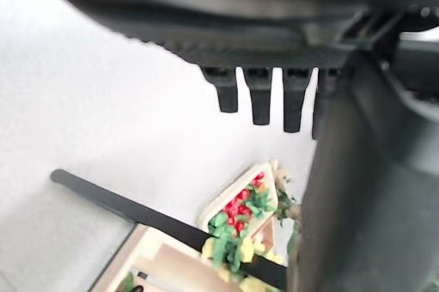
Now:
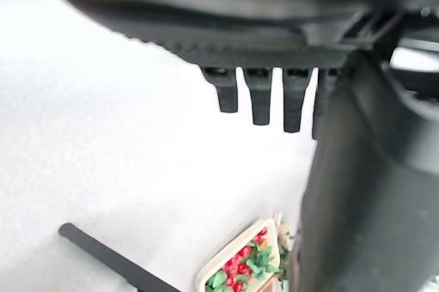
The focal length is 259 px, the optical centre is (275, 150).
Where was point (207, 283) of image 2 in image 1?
[209, 223]
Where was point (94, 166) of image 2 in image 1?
[76, 110]
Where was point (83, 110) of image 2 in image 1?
[53, 48]
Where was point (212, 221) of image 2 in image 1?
[208, 166]
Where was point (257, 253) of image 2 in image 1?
[255, 195]
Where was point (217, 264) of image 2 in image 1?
[218, 206]
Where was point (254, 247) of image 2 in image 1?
[252, 190]
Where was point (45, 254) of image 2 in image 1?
[41, 200]
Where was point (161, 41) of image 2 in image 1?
on the gripper
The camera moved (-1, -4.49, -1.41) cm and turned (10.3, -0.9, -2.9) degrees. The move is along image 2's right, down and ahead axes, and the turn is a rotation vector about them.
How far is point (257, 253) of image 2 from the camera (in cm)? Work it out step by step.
Match in image 1: (255, 195)
Lens distortion: small
Corrected for the turn = (255, 195) rotated by (-10.3, 0.9, 2.9) degrees = (255, 244)
Parallax in y = 244 − 253 = -9 px, too small to triangulate
Estimated depth ≈ 119.8 cm
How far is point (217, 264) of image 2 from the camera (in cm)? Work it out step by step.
Match in image 1: (218, 206)
Lens distortion: small
Corrected for the turn = (218, 206) rotated by (-10.3, 0.9, 2.9) degrees = (215, 254)
Parallax in y = 254 − 264 = -10 px
Pixels from centre = 254 − 150 = 104 px
Depth = (focal length × move down − pixels from centre × move ahead) / parallax = (259 × (-4.49) − 104 × (-1.41)) / (-10) = (-1162.91 − (-146.64)) / (-10) = -1016.27 / (-10) = 101.6 cm
